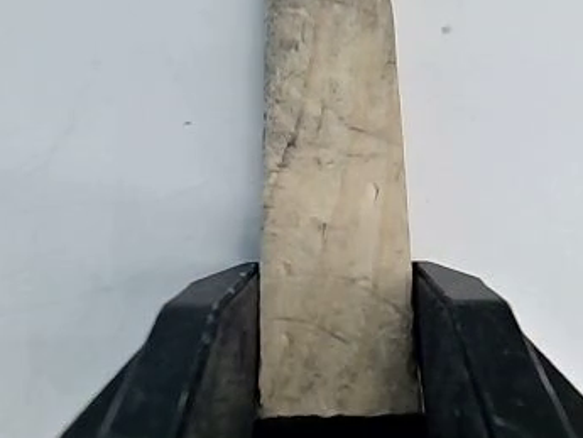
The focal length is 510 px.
am i right that pixel (179, 208) is further from camera than pixel (343, 279)
yes
Compute the depth difference, pixel (76, 100) minus the short wooden stick at (332, 92). Measure in centimetres. Digits only.
2.2
What distance is pixel (44, 322) from the camera at (centimetres)? Digits only.
10.9
Estimate the distance between the camera and pixel (291, 53). Measure in centimetres. Digits only.
11.0
the depth at pixel (112, 129) (centimetres)? Digits only.
12.4
What is the direct line distance between pixel (44, 322) and the short wooden stick at (332, 92) (centimetres)? Digits only.
7.6
